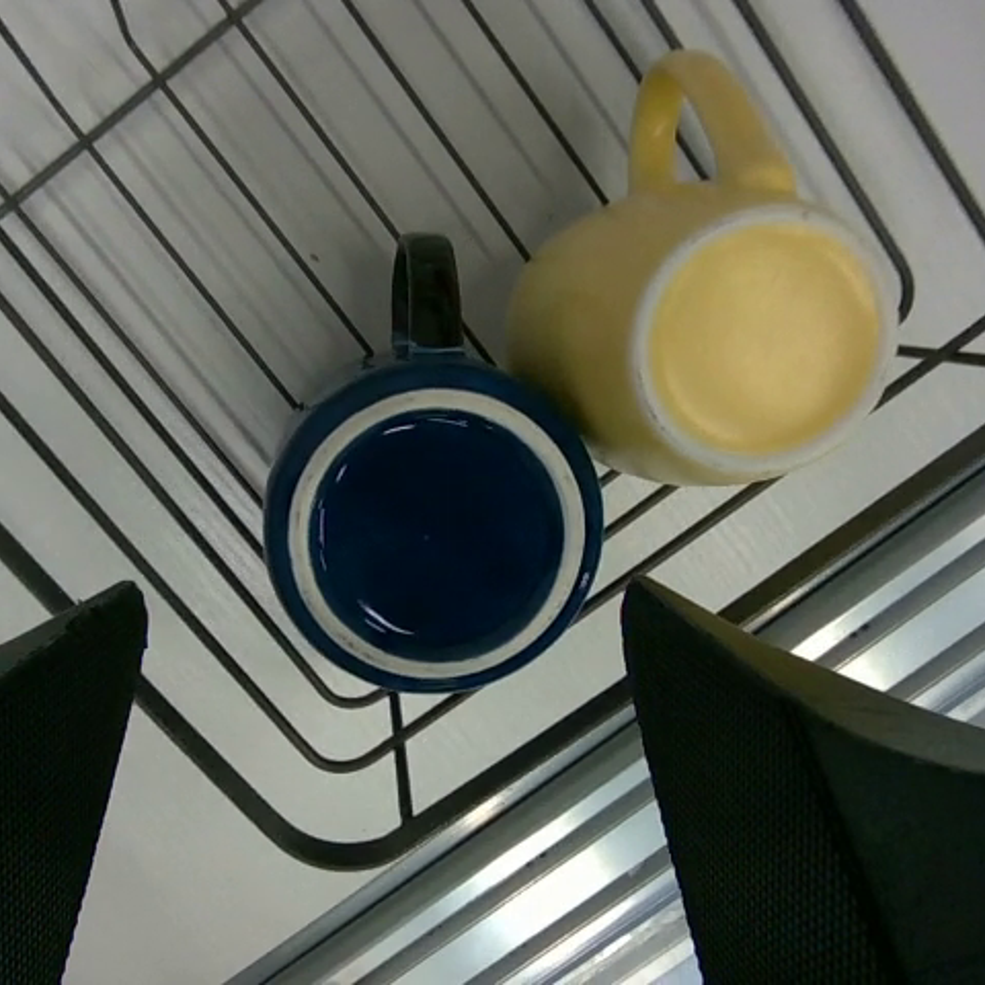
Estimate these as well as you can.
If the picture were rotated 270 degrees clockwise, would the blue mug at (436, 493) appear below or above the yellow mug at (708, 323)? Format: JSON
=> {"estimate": "below"}
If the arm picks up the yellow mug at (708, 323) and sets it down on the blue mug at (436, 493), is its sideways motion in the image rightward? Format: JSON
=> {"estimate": "no"}
